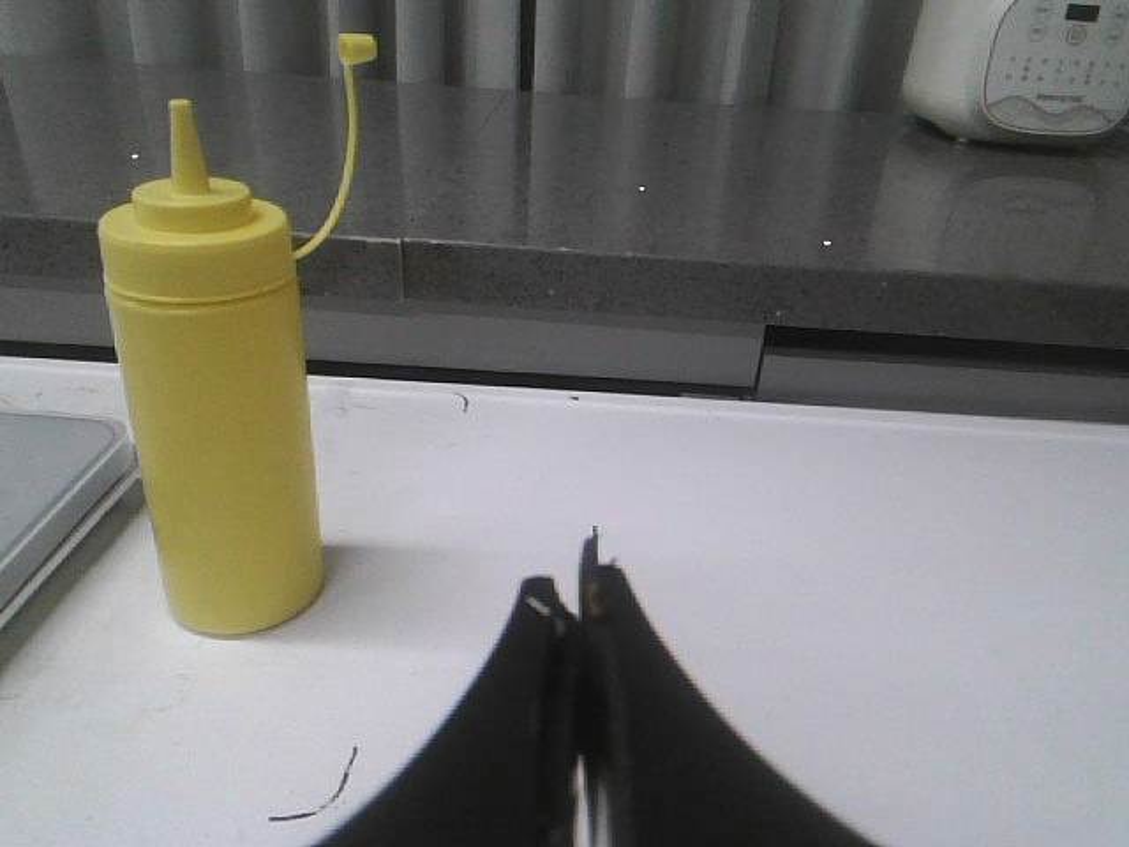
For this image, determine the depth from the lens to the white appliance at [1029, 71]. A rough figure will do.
~82 cm
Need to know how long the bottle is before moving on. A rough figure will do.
~20 cm
